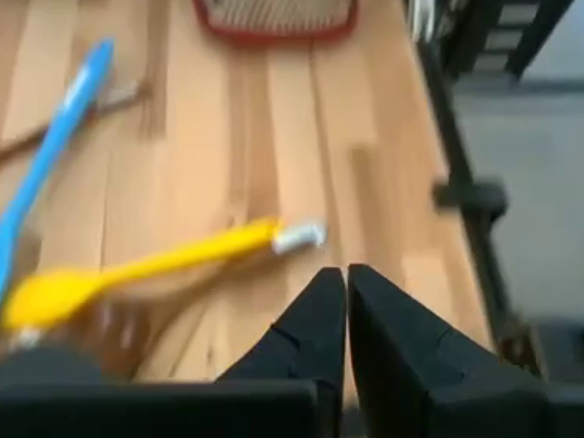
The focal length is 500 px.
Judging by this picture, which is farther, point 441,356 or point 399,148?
point 399,148

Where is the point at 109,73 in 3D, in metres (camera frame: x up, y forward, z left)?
(0.127, 0.438, 0.160)

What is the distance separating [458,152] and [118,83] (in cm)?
29.9

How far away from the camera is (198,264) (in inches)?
14.15

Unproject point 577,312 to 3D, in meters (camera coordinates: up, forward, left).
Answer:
(-0.230, 1.217, -0.698)

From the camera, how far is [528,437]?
0.04m

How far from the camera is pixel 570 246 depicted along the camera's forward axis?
4.243ft

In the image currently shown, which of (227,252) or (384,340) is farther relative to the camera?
(227,252)

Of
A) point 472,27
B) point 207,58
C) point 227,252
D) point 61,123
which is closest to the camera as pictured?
point 227,252

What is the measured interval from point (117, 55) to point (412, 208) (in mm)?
292

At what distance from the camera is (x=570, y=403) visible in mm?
35

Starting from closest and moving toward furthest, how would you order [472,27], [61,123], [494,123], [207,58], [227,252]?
[227,252], [61,123], [207,58], [472,27], [494,123]

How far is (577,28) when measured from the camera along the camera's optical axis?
164.1 centimetres

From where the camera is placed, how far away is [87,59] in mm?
445

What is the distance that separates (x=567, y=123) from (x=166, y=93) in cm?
140.3

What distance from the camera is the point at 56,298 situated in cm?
33.9

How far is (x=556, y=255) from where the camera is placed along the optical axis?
1.28 m

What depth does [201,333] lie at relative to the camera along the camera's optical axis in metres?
0.35

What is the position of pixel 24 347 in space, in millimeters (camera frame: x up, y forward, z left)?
(-75, 298, 156)

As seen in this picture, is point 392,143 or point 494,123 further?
point 494,123

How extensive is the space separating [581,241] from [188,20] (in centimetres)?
122.0

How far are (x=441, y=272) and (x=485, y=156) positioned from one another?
1138mm

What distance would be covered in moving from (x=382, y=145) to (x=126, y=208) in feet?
0.70
